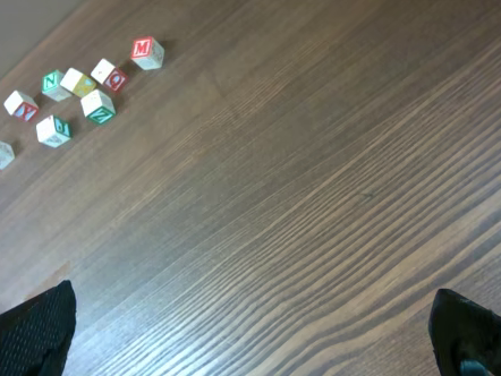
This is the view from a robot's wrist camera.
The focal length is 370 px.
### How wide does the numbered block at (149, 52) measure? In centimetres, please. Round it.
4 centimeters

